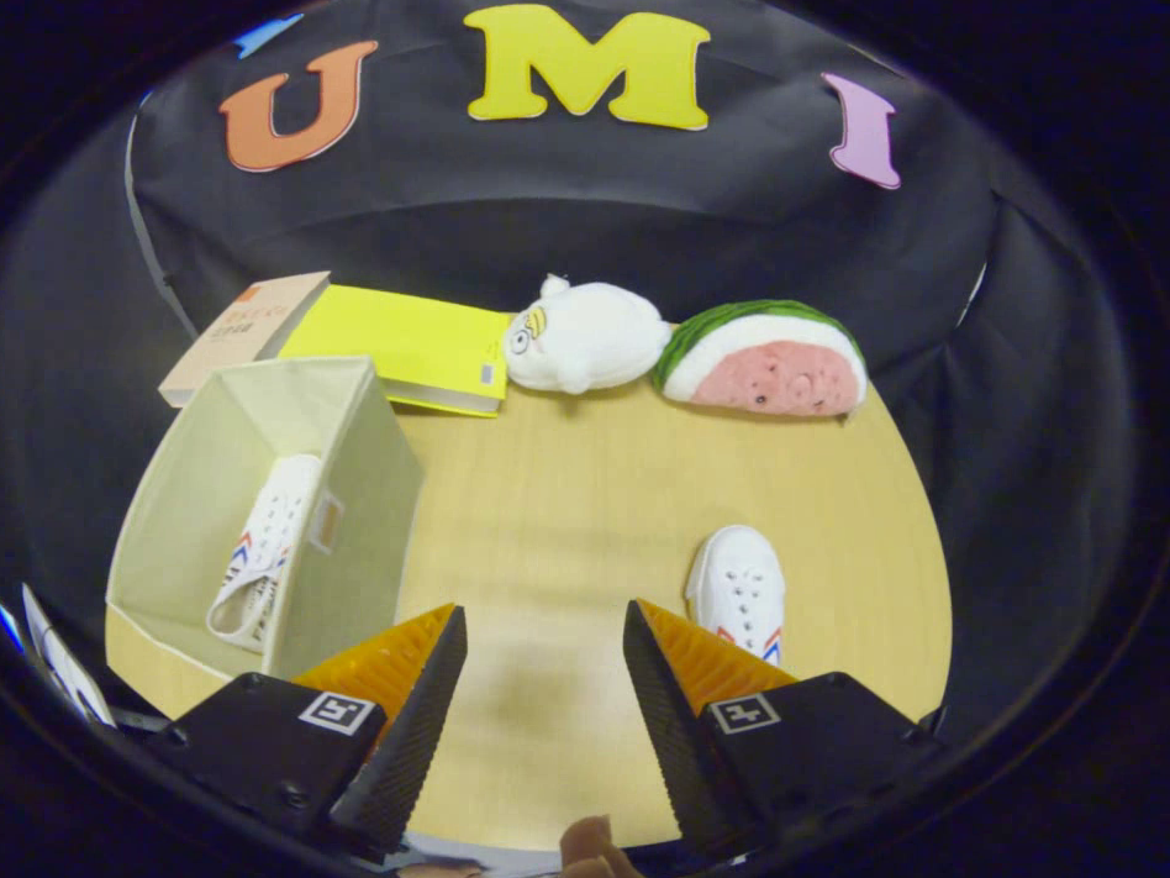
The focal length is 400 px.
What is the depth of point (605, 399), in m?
0.47
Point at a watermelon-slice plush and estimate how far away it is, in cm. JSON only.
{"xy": [760, 356], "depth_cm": 38.3}
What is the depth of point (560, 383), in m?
0.42
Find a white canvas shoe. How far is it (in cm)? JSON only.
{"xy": [738, 582], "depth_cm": 29.0}
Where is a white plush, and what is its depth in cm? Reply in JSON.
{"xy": [590, 335], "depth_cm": 40.7}
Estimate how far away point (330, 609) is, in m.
0.21
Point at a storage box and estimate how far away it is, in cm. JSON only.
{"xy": [299, 405], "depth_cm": 32.4}
